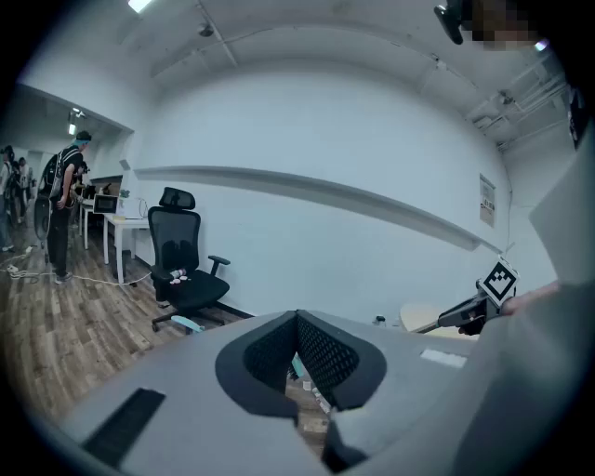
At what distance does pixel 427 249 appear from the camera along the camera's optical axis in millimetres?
1082

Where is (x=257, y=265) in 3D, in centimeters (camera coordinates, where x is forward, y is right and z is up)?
(130.6, -37.4, -24.3)

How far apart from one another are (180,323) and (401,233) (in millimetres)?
1577

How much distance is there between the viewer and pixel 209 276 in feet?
3.921

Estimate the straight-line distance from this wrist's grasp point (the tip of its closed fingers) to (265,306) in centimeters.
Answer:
141.4

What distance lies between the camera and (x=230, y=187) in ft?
4.197

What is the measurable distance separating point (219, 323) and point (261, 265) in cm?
68.9

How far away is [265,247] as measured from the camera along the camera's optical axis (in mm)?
1281

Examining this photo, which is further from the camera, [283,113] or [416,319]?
[283,113]

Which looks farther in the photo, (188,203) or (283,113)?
(188,203)

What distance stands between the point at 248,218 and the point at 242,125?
3.023 feet

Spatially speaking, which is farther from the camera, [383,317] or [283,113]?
[383,317]

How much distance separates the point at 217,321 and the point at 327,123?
202.6 cm

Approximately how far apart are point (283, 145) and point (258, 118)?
413 mm

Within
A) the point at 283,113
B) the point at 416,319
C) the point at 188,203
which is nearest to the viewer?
the point at 416,319

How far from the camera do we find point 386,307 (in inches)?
46.47

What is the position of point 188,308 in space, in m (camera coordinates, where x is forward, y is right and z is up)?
(0.744, -0.724, -0.455)

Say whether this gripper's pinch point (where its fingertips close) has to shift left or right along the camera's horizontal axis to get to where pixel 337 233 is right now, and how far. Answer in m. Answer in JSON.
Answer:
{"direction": "right", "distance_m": 0.346}

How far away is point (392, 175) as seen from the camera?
3.129ft

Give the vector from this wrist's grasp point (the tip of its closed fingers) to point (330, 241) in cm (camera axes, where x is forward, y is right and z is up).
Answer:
(109.0, 28.3, 4.3)

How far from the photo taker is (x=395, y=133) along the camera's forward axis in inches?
35.68

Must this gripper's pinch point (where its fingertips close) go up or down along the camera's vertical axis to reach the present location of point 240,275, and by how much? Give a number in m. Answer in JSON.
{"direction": "down", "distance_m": 0.307}

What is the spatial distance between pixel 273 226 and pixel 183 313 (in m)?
1.137

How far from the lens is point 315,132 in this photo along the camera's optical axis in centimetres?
99.7

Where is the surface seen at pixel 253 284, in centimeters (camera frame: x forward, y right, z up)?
(133.2, -43.5, -44.8)

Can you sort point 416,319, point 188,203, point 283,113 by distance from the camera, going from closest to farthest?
point 416,319 → point 283,113 → point 188,203

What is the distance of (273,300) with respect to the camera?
1.318 metres
